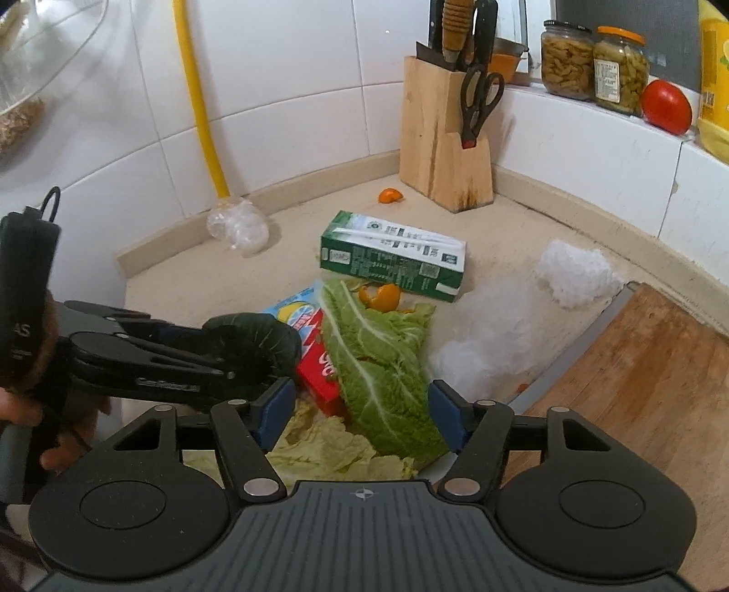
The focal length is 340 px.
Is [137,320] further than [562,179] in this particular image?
No

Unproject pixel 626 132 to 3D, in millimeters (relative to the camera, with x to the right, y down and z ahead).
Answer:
(304, -204, 265)

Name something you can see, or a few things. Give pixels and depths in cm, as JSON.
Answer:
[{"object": "orange peel", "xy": [381, 296], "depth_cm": 27.1}, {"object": "milk carton", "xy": [392, 260], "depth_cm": 29.4}, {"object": "cabbage leaf", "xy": [378, 360], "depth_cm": 20.7}, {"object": "crumpled white bag", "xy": [497, 333], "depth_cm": 21.8}, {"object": "wooden board", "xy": [638, 378], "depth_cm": 18.4}]

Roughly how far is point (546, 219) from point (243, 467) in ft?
1.550

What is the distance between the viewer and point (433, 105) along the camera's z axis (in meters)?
0.371

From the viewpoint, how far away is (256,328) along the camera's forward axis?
0.213m

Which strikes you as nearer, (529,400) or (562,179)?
(529,400)

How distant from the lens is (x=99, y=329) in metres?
0.171

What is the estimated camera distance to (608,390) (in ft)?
0.605

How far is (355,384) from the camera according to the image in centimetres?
19.7

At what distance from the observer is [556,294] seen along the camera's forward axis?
27.8 cm

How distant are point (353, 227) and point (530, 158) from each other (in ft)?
0.988

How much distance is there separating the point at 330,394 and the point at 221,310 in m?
0.195

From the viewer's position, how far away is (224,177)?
42.2cm

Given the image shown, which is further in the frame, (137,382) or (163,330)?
(163,330)

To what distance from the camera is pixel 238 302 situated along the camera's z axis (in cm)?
34.2

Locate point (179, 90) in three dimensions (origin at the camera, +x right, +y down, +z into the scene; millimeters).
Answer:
(-247, -292, 337)

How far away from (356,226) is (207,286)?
7.65 inches
